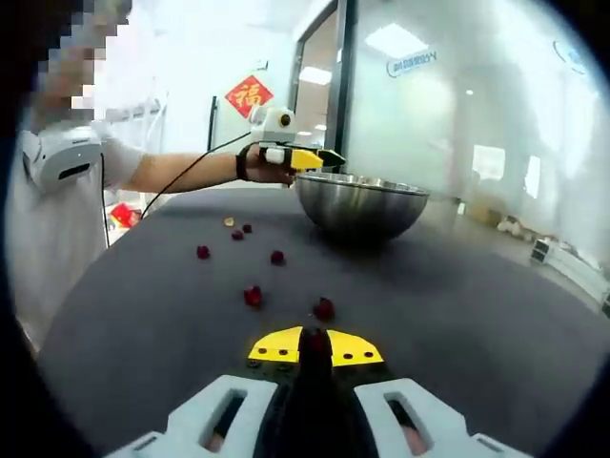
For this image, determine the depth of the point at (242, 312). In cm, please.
13.0 cm
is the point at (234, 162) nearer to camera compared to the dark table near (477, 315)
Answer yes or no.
no
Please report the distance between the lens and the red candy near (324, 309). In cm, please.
13.5 cm
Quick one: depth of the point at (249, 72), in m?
1.389 m
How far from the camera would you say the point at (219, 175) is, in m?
0.365 m
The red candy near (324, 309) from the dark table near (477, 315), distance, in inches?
5.7 in
